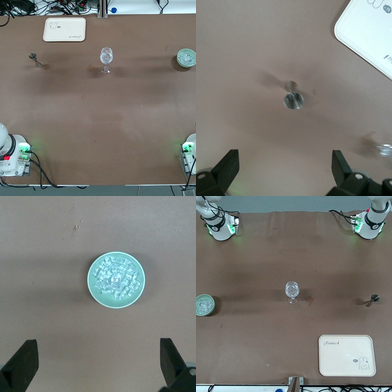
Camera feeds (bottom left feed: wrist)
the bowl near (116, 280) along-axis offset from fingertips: 35.4 centimetres
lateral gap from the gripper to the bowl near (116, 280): Right by 2.2 centimetres
